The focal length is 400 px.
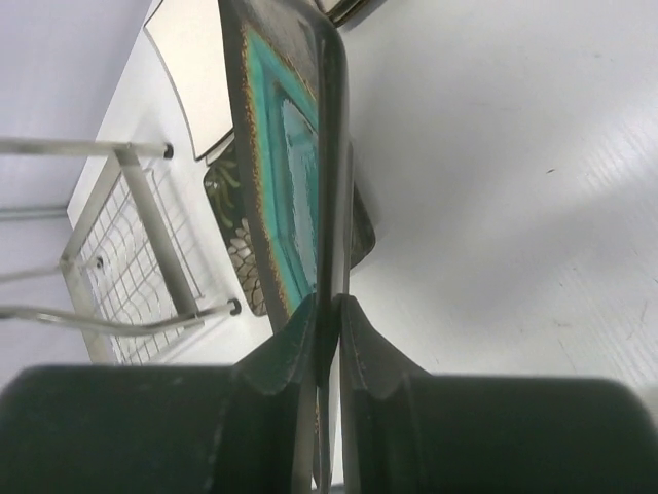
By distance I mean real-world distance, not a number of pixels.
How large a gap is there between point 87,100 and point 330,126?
765 mm

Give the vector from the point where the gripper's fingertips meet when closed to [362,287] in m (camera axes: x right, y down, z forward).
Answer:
(0.034, 0.018, 0.256)

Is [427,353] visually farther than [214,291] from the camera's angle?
No

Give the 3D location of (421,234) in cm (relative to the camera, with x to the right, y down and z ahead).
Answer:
(8.0, -1.6, 35.4)

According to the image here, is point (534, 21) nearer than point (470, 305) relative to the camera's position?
Yes

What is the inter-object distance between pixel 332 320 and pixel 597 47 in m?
0.26

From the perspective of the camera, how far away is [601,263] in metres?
0.27

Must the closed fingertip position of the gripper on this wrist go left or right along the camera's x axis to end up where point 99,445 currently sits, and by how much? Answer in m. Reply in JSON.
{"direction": "left", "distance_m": 0.016}

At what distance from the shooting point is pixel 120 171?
0.57 metres

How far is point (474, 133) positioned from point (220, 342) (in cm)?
45.3

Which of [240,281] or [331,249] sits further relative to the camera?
[240,281]

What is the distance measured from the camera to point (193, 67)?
48.9 centimetres

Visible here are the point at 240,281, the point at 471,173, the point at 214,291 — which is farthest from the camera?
the point at 214,291

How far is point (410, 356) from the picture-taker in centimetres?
38.1

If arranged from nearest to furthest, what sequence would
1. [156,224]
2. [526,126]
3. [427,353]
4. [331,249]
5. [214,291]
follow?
[331,249] → [526,126] → [427,353] → [156,224] → [214,291]

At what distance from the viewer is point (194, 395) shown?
0.03 m

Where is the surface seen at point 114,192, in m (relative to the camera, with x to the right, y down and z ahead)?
(-0.338, -0.093, 0.624)

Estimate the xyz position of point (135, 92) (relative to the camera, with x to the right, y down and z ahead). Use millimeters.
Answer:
(-316, -260, 644)

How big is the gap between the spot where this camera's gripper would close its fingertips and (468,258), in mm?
214

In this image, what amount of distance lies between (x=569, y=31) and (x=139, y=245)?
63.4 centimetres

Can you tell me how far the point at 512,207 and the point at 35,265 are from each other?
38.54 inches

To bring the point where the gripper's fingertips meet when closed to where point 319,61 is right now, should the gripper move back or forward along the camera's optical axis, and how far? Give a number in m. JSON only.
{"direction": "back", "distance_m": 0.046}

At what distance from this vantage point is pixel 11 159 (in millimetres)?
746

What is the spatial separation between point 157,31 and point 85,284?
0.52 meters

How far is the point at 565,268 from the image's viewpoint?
284 millimetres

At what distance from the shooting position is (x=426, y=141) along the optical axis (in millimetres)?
338

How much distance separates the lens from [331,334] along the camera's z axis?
11.9cm
